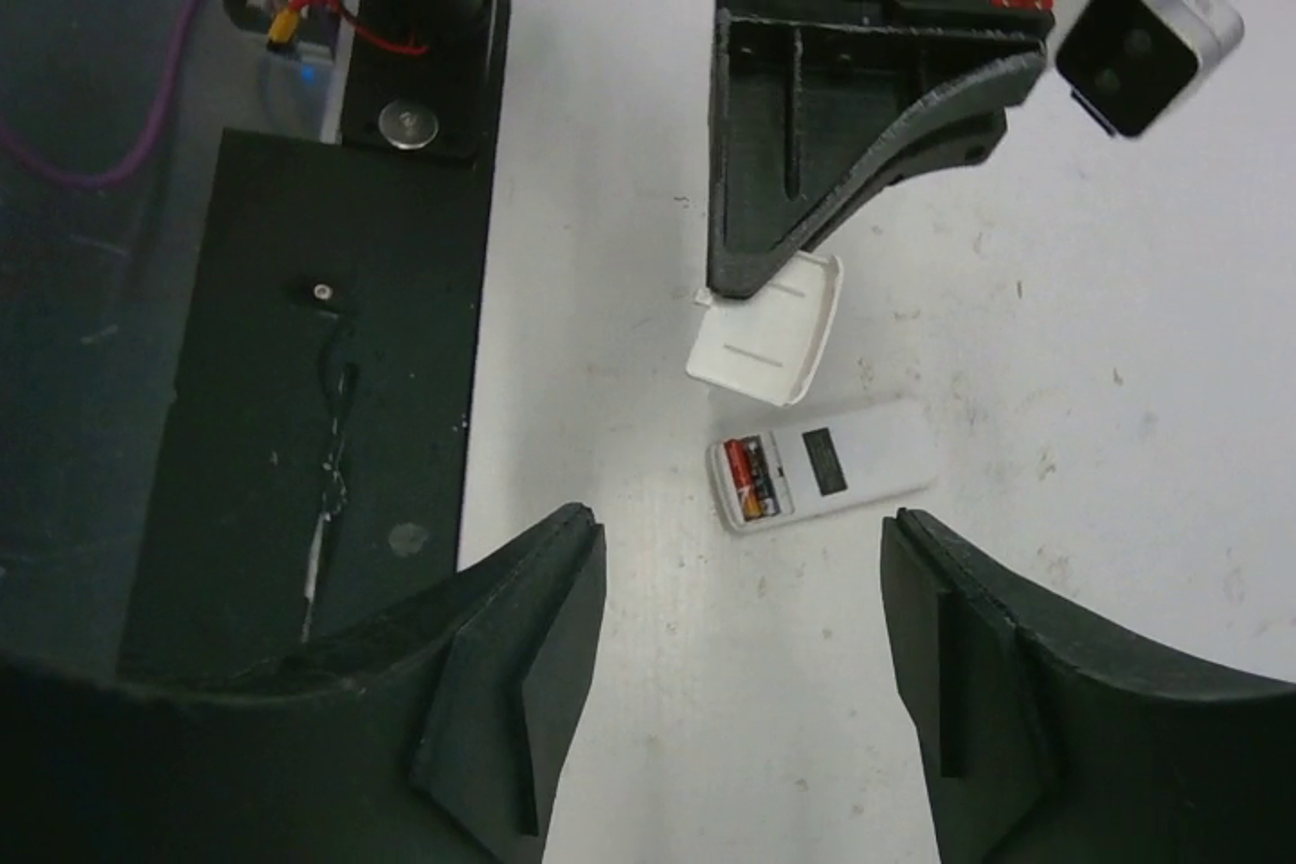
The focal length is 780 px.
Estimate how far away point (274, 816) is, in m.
0.052
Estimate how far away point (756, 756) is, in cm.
39.9
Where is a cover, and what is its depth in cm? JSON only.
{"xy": [764, 342], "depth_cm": 22.3}
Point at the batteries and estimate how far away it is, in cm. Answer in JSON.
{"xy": [747, 481], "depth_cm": 42.5}
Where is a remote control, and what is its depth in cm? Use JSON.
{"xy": [848, 459], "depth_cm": 44.2}
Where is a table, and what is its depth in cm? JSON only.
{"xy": [1080, 360], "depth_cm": 53.7}
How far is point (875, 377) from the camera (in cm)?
48.3
